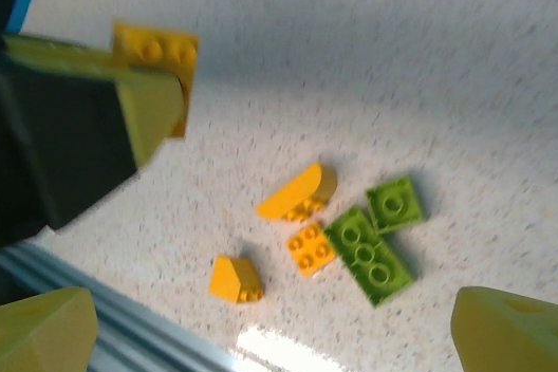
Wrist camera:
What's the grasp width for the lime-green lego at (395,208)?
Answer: That'd be about 3.4 centimetres.
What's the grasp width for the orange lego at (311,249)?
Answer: That'd be about 3.0 centimetres.
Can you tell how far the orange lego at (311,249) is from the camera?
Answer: Somewhere near 31.3 centimetres.
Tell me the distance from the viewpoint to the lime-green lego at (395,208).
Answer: Around 28.1 centimetres.
